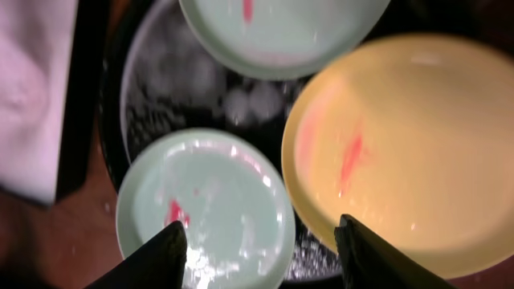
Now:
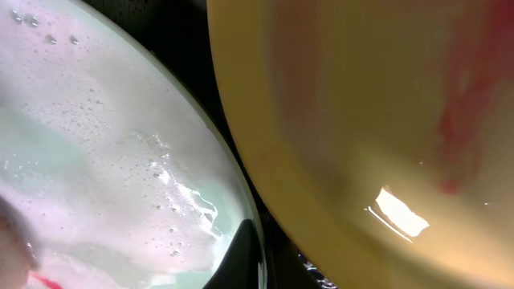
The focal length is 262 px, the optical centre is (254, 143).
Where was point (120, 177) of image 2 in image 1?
[245, 159]
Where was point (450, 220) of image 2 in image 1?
[359, 202]
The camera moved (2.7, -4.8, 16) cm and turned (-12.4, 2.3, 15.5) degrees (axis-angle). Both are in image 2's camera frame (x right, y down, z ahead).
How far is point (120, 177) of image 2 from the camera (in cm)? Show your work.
Match in image 1: (245, 159)
Lens distortion: small
Without the rotation = (245, 159) rotated by (12.4, -2.3, -15.5) degrees = (231, 106)
Disparity in x = 231 - 120 = 111 px
Pixels from centre = 231 - 254 = -23 px
Depth = (focal length · move right - pixels from centre · move ahead) / disparity = (262 · 2.7 - (-23) · 16) / 111 = (707.4 - (-368)) / 111 = 1075.4 / 111 = 9.7 cm
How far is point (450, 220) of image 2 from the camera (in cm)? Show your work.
Match in image 1: (359, 202)
Lens distortion: small
Without the rotation = (359, 202) rotated by (12.4, -2.3, -15.5) degrees = (350, 117)
Disparity in y = 117 - 220 = -103 px
Pixels from centre = 117 - 143 = -26 px
Depth = (focal length · move down - pixels from centre · move ahead) / disparity = (262 · (-4.8) - (-26) · 16) / (-103) = (-1257.6 - (-416)) / (-103) = -841.6 / (-103) = 8.2 cm
